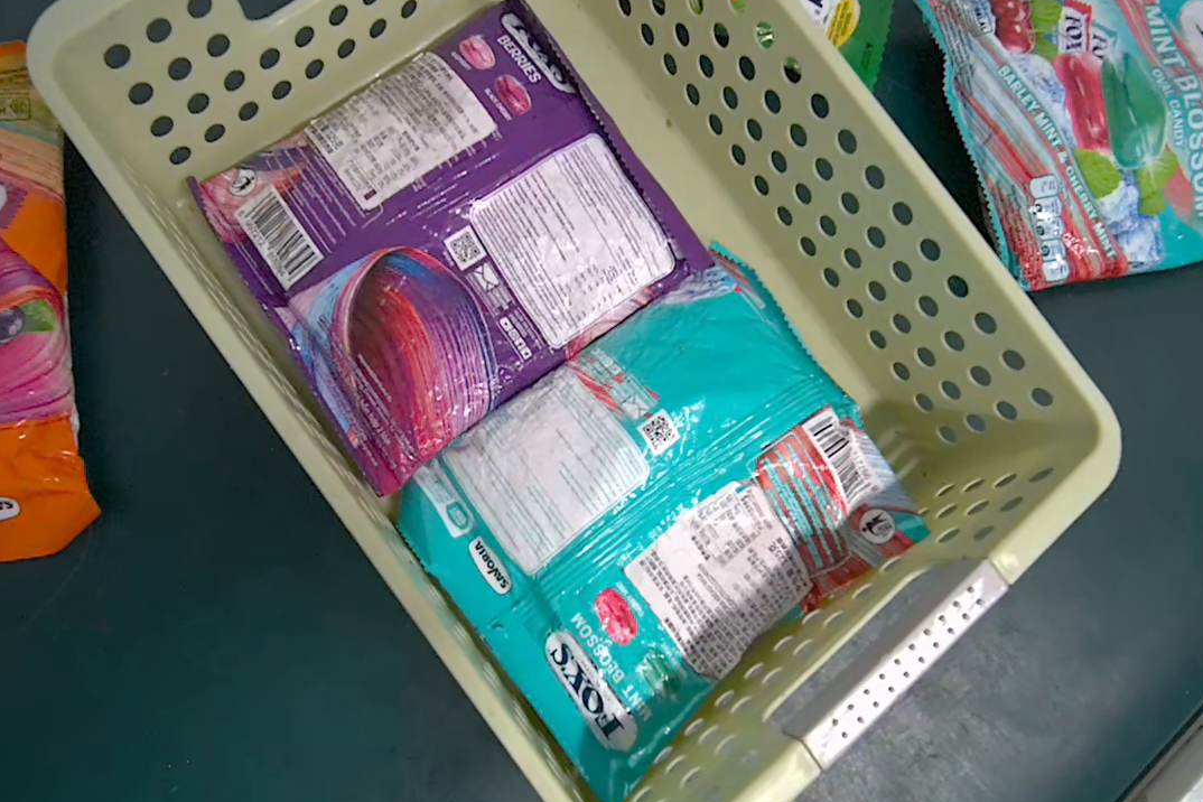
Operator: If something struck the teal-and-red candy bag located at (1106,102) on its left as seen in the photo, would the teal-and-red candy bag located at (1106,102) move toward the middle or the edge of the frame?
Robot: the edge
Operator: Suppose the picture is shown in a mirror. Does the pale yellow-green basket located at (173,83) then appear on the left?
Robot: no
